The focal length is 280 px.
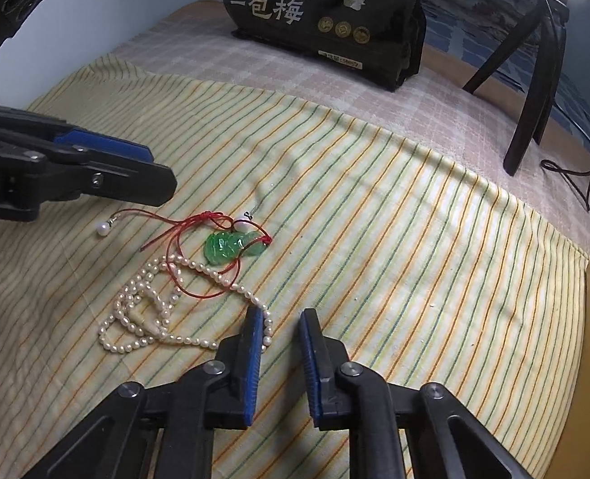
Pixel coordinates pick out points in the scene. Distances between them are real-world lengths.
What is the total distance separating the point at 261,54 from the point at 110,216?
0.22 m

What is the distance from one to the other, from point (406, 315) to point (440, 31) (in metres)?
0.62

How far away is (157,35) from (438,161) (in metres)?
0.43

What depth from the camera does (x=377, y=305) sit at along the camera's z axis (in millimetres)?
123

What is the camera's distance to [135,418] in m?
0.05

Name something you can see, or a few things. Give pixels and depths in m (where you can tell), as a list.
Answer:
- pearl strand (167,313)
- green pendant (230,248): 0.136 m

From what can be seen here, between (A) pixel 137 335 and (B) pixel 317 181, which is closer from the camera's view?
(A) pixel 137 335

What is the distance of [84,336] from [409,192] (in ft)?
0.66

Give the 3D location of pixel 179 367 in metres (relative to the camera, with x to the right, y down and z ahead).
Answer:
(-0.051, 0.057, 0.107)

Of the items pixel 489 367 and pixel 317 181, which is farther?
pixel 317 181

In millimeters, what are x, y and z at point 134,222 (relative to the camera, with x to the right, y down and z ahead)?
(-93, -10, 142)

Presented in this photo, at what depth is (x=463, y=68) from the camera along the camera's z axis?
0.27 meters

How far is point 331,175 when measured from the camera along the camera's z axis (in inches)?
6.28

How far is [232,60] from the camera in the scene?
237 mm

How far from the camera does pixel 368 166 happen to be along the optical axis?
16.4cm

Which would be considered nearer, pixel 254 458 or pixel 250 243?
pixel 254 458

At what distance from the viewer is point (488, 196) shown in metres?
0.15

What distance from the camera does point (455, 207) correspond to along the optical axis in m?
0.15
